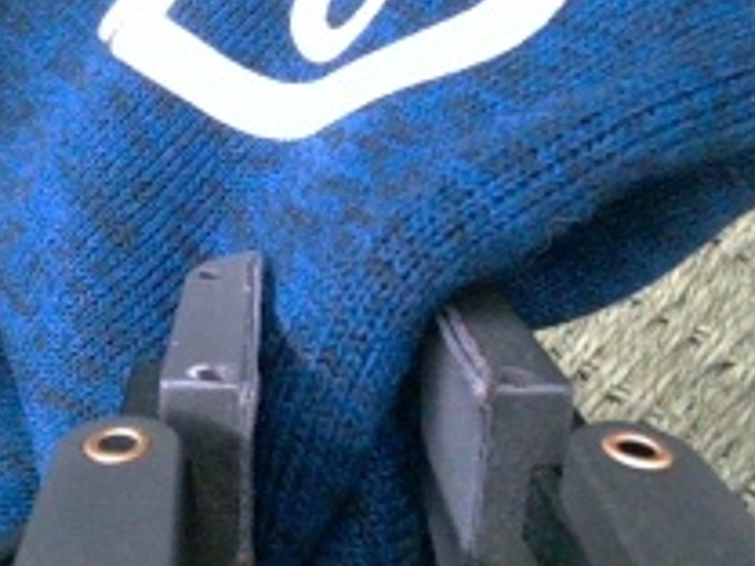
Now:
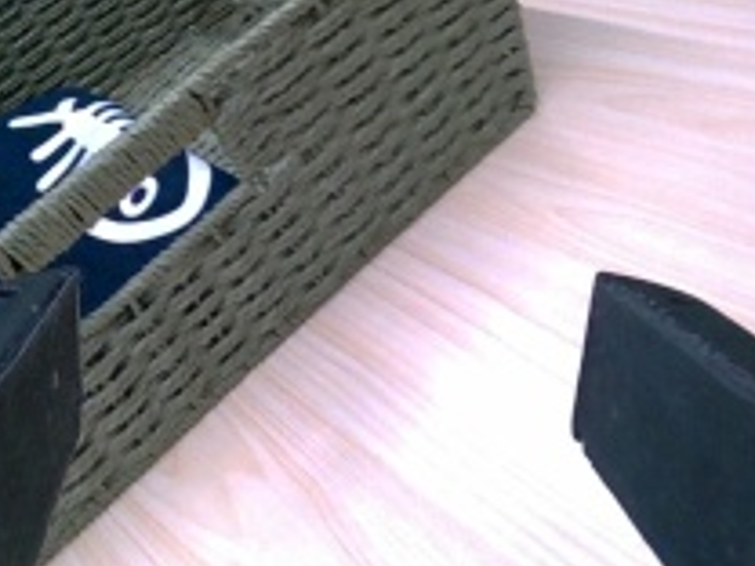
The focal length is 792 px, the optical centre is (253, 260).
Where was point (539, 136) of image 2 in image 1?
out of view
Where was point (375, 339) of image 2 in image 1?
out of view
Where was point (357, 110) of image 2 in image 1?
out of view
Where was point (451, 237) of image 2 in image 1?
out of view
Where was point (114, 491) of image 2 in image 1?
out of view
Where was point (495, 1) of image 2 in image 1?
out of view
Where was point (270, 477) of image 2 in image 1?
out of view
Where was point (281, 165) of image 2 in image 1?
out of view
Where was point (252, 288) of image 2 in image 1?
out of view
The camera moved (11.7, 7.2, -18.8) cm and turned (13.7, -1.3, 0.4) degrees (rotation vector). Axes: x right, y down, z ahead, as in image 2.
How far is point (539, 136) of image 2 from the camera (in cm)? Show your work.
In image 1: out of view, so can't triangulate
Depth by eye ≈ 36.1 cm
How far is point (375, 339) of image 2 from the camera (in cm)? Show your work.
In image 1: out of view, so can't triangulate
Depth by eye ≈ 31.7 cm
